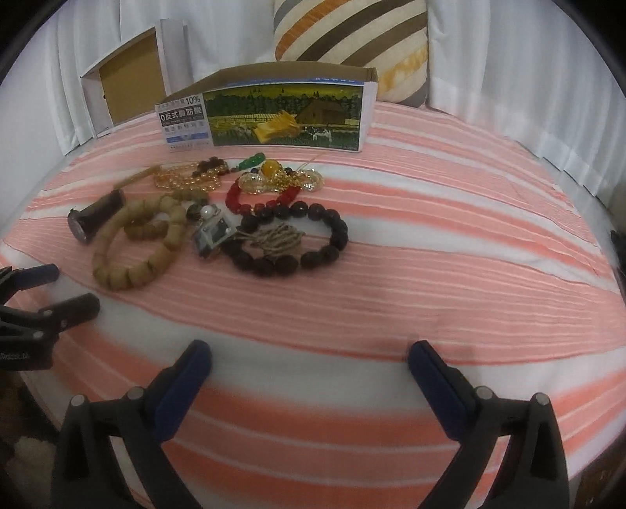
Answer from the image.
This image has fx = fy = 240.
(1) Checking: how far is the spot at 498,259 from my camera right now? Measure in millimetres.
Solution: 148
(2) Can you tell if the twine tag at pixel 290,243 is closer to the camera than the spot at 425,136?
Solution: yep
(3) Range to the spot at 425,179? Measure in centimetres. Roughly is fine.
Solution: 22
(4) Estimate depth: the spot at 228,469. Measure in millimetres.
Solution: 74
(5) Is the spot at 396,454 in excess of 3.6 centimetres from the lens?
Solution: yep
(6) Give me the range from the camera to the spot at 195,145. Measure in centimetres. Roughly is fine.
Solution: 27
